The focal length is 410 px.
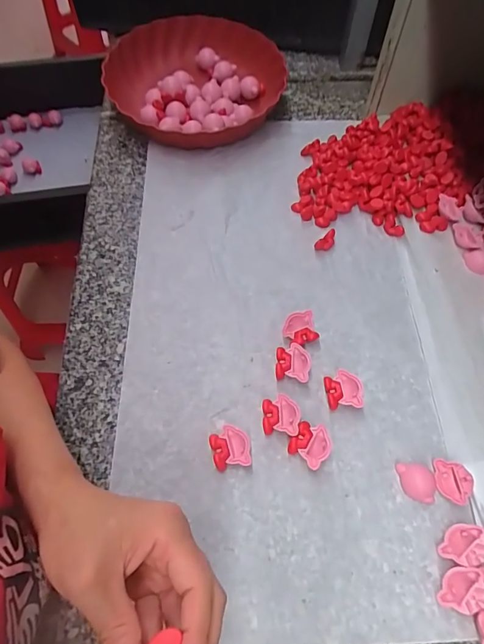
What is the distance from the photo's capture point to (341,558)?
0.328 m

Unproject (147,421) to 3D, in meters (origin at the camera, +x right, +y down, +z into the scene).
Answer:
(-0.087, 0.091, 0.375)

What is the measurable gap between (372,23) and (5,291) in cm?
88.1

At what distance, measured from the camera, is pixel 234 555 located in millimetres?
326

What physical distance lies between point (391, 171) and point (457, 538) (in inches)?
15.40

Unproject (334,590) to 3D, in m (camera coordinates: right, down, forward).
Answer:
(0.072, 0.208, 0.318)

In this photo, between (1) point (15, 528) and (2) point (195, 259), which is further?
(2) point (195, 259)

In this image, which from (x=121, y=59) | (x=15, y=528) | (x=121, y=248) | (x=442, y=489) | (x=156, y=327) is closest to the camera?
(x=15, y=528)

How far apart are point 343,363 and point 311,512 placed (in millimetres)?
142

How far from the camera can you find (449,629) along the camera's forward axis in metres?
0.306

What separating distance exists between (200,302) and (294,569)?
0.847 ft

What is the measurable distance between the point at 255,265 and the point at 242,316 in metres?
0.065

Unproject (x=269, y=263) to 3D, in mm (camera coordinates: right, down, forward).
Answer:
(30, -66, 461)

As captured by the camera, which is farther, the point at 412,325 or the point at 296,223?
the point at 296,223

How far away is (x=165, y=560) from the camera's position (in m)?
0.219

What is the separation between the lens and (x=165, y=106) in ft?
1.829

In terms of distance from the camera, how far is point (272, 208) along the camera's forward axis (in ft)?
1.653

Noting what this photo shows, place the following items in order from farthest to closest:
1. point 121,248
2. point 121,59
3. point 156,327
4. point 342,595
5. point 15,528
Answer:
1. point 121,59
2. point 121,248
3. point 156,327
4. point 342,595
5. point 15,528

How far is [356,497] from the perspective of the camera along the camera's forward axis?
1.146ft

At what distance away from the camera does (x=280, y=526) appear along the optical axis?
0.339m

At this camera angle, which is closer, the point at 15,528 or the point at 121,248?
the point at 15,528

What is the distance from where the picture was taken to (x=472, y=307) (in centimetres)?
42.4

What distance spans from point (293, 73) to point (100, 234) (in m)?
0.414
